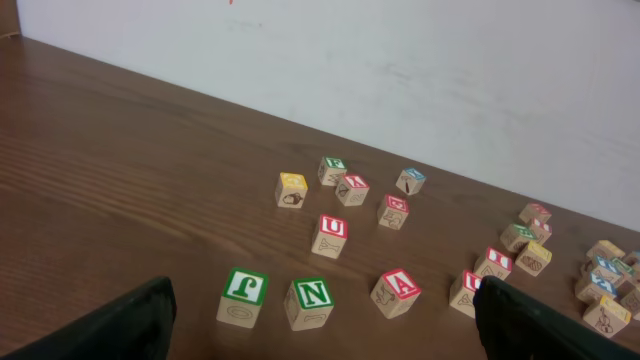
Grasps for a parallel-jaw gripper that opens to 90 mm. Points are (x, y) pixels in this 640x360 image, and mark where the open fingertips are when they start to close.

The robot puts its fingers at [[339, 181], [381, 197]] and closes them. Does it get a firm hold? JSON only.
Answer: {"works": false, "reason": "misses"}

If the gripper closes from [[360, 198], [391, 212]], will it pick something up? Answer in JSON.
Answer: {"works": false, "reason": "finger_hits_object"}

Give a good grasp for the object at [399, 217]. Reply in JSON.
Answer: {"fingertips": [[370, 210], [407, 224]]}

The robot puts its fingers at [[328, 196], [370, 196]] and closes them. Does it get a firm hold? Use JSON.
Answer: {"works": true}

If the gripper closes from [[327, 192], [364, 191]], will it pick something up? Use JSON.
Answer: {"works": true}

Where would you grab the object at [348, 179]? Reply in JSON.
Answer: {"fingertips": [[329, 186], [369, 204]]}

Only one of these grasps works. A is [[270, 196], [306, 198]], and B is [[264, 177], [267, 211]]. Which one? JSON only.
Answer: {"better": "A", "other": "slips"}

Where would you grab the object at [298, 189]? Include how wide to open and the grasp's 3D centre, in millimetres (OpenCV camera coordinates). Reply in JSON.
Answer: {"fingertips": [[267, 193], [308, 198]], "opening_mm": 53, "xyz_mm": [-41, 19, 405]}

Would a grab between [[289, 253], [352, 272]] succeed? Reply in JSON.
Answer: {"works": false, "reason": "misses"}

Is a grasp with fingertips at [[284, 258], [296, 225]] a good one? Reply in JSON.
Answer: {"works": false, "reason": "misses"}

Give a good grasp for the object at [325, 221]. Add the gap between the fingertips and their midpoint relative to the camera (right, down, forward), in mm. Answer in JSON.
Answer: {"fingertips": [[302, 235], [348, 248]], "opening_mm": 53, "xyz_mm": [5, 66, 356]}

